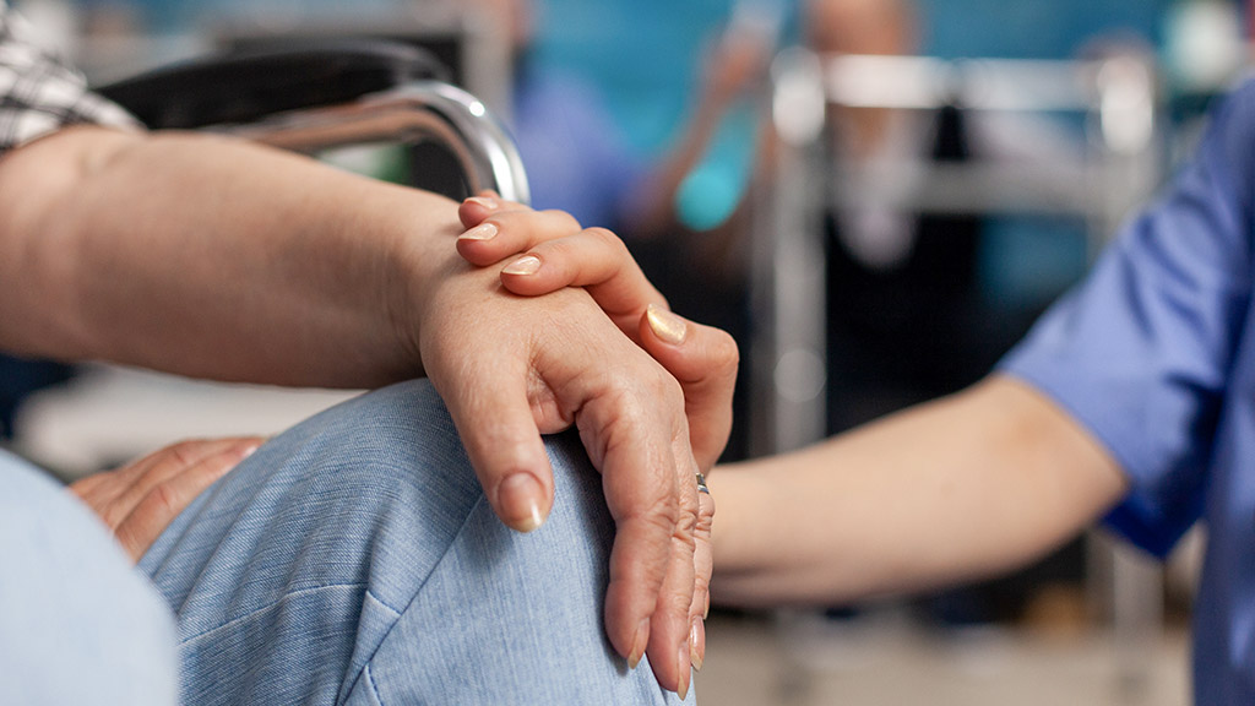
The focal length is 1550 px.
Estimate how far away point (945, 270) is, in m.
1.98
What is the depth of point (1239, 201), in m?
0.80
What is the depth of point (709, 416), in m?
0.56
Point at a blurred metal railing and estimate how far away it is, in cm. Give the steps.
Location: (941, 190)
Endpoints: (891, 59), (1122, 698)
Size in pixels = sqrt((1122 - 891)^2 + (698 - 59)^2) = 679 px
True size ≈ 85.0 cm
Depth = focal length * true size / size in pixels = 1550 * 85.0 / 679 = 194.0 cm
